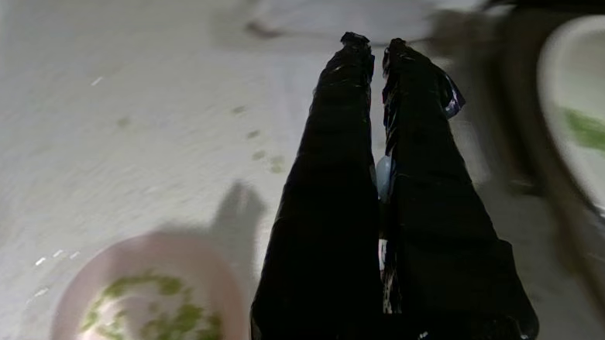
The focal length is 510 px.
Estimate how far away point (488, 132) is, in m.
0.385
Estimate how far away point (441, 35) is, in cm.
60.2
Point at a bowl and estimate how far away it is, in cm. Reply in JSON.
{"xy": [152, 299], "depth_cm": 36.8}
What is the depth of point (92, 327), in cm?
34.5
